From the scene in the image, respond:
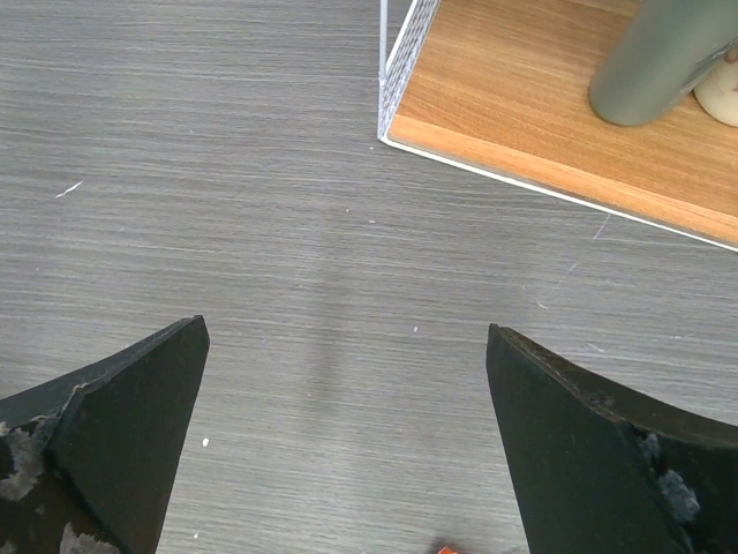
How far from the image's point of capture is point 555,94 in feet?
1.33

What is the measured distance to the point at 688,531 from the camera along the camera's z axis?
0.06 m

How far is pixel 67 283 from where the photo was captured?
0.39m

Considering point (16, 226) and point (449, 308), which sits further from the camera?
point (16, 226)

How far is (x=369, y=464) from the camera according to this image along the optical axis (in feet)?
1.15

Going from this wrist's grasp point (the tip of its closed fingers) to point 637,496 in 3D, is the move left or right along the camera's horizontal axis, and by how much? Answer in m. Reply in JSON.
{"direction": "right", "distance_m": 0.047}

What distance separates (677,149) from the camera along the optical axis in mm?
392

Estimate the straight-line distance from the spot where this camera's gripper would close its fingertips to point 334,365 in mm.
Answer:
225

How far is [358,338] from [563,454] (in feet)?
0.92

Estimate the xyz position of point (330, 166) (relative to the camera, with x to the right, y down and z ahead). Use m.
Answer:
(-0.032, -0.090, 0.409)

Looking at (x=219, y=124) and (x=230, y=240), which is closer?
(x=230, y=240)

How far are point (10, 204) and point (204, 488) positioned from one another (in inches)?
11.31

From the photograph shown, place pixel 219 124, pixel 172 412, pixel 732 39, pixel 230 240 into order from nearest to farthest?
pixel 172 412, pixel 732 39, pixel 230 240, pixel 219 124

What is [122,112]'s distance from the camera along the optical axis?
42.7 centimetres

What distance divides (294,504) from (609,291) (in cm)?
27.6

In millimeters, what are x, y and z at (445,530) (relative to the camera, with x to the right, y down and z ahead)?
(52, 172, 338)

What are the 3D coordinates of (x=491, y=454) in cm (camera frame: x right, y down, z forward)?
(8.5, 12.4, 35.0)

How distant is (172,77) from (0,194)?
0.579ft

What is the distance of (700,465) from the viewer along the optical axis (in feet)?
0.20

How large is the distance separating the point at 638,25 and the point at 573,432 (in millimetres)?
333

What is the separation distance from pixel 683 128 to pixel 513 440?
1.233 ft

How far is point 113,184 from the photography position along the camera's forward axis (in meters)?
0.41

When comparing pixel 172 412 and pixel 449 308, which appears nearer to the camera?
pixel 172 412

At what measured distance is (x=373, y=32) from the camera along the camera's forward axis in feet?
1.45

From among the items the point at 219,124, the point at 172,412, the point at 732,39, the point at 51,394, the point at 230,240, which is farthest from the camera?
the point at 219,124

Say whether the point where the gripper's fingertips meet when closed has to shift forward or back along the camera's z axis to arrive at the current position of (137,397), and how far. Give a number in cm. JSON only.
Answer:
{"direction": "back", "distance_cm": 4.6}

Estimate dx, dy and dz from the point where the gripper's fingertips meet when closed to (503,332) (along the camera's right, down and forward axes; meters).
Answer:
(0.045, -0.002, -0.010)
